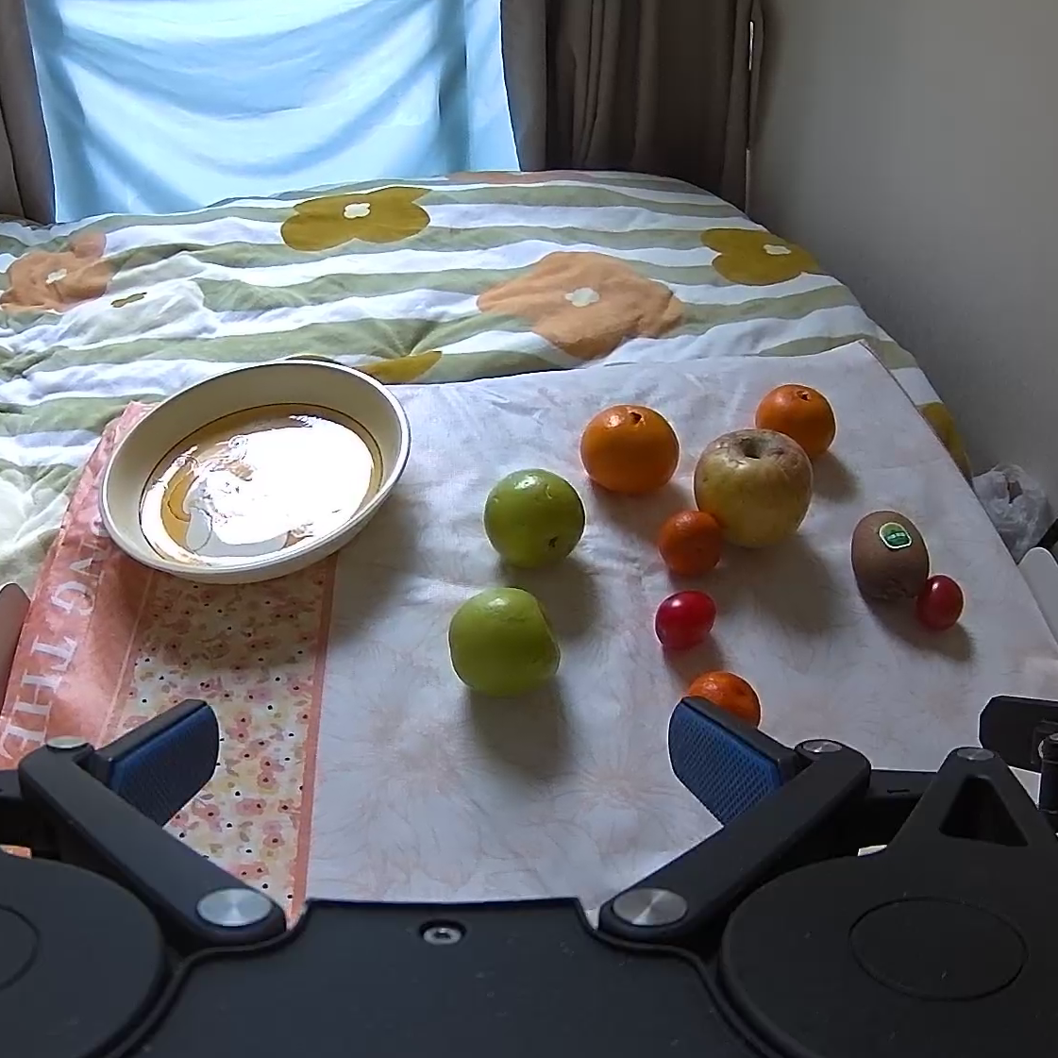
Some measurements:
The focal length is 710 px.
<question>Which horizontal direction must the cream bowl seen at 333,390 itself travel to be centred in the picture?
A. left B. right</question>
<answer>B. right</answer>
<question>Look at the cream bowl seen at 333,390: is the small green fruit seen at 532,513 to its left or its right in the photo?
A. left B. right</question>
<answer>B. right</answer>
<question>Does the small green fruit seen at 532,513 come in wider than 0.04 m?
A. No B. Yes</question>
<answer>B. Yes</answer>
